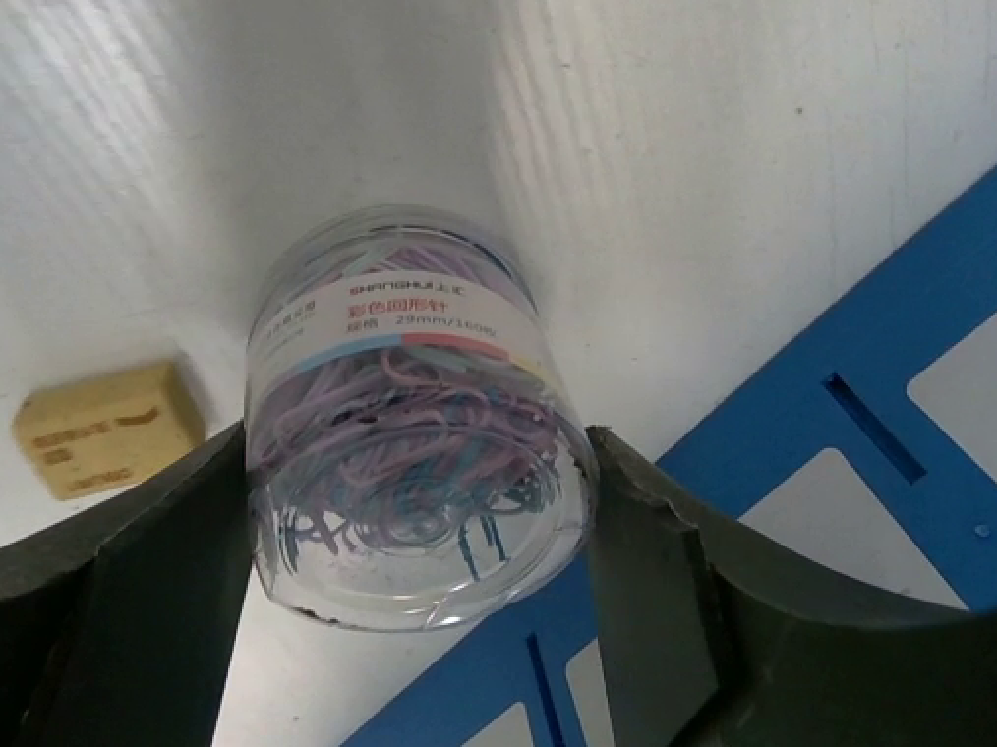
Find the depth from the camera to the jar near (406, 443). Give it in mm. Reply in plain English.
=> The depth of the jar near (406, 443) is 113 mm.
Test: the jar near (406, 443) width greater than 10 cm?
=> Nope
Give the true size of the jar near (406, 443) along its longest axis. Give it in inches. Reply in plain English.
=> The true length of the jar near (406, 443), not its pixel size, is 3.1 in.
